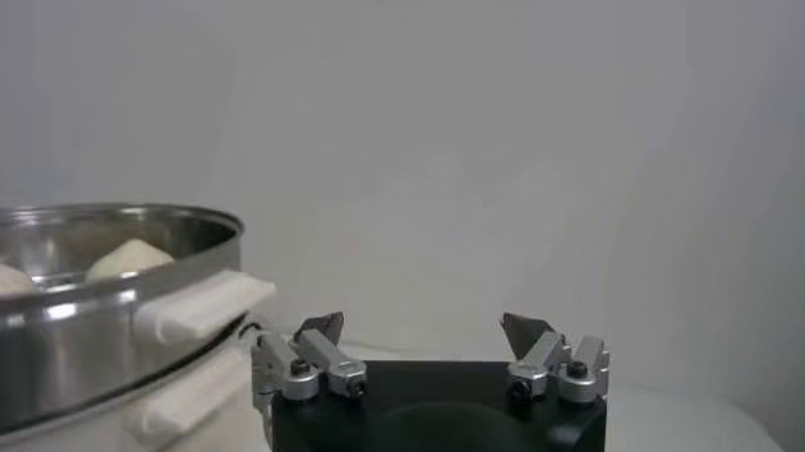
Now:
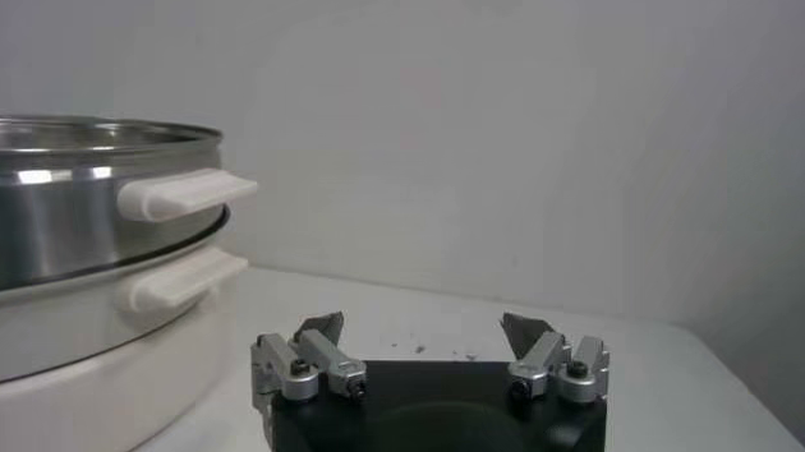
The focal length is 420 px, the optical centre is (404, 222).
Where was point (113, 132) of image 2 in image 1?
[140, 216]
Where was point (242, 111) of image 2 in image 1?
[264, 183]
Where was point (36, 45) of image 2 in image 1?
[78, 121]
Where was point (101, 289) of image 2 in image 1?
[117, 411]
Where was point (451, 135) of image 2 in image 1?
[471, 207]
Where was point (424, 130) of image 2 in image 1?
[444, 202]
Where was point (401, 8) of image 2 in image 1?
[419, 85]
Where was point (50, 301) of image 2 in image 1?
[66, 431]
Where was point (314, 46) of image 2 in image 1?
[335, 121]
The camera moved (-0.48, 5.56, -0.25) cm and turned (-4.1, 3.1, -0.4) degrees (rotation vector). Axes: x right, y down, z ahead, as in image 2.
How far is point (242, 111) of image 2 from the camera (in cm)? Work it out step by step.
Match in image 1: (264, 183)
Lens distortion: small
With the camera's turn undone = (264, 183) rotated by (4.1, -3.1, 0.4) degrees = (237, 150)
Disparity in y = 150 - 111 = 39 px
Pixels from centre = 150 - 222 = -72 px
Depth = (focal length × move down - pixels from centre × move ahead) / disparity = (420 × 5.56 - (-72) × (-0.25)) / 39 = (2335.2 - 18) / 39 = 2317.2 / 39 = 59.4 cm
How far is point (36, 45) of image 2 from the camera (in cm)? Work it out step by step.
Match in image 1: (78, 121)
Lens distortion: small
With the camera's turn undone = (78, 121) rotated by (4.1, -3.1, 0.4) degrees = (33, 81)
Disparity in y = 81 - 45 = 36 px
Pixels from centre = 81 - 222 = -141 px
Depth = (focal length × move down - pixels from centre × move ahead) / disparity = (420 × 5.56 - (-141) × (-0.25)) / 36 = (2335.2 - 35.25) / 36 = 2299.95 / 36 = 63.9 cm
